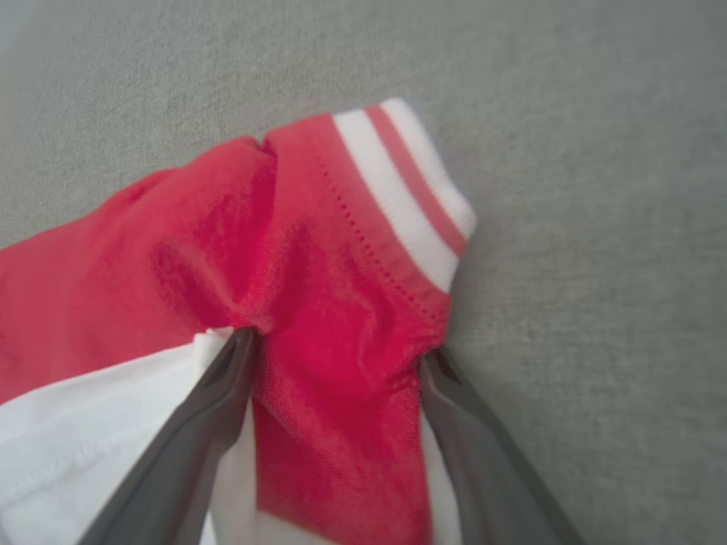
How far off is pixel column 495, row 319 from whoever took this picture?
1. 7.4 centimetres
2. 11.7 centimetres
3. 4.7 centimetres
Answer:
1. 7.4 centimetres
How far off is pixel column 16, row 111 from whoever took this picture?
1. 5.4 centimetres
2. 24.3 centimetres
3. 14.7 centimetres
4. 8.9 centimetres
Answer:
2. 24.3 centimetres
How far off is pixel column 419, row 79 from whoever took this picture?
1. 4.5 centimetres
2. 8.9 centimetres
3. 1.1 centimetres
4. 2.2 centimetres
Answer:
2. 8.9 centimetres
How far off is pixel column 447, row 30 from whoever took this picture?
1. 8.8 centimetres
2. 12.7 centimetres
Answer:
1. 8.8 centimetres
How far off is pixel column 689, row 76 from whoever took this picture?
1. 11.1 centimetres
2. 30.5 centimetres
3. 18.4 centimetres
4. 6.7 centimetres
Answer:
4. 6.7 centimetres
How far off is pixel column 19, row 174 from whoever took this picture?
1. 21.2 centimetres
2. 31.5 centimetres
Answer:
1. 21.2 centimetres
